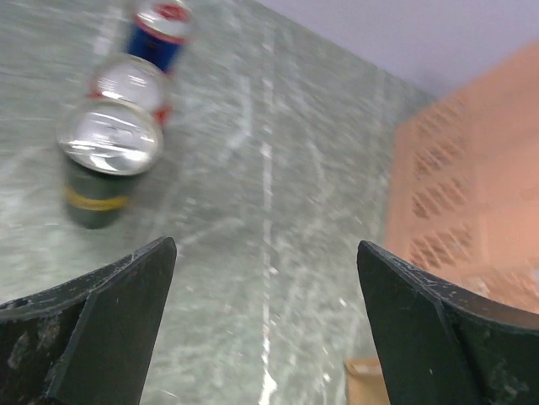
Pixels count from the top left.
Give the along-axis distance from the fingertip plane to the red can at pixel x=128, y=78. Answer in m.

0.159 metres

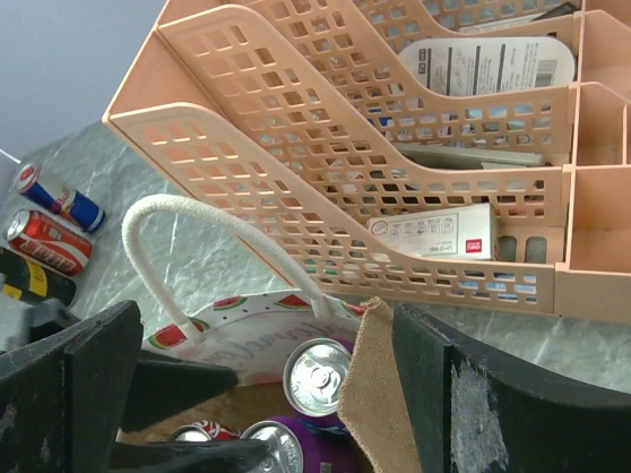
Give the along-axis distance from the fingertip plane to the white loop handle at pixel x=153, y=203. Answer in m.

0.096 metres

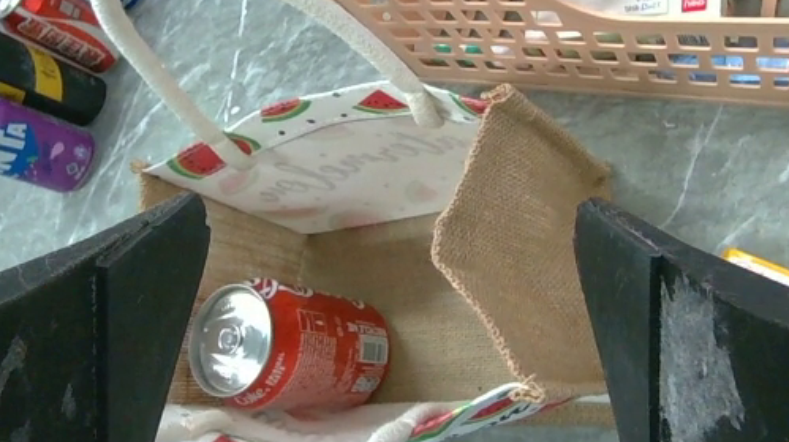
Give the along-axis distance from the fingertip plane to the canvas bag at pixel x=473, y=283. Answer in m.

0.020 metres

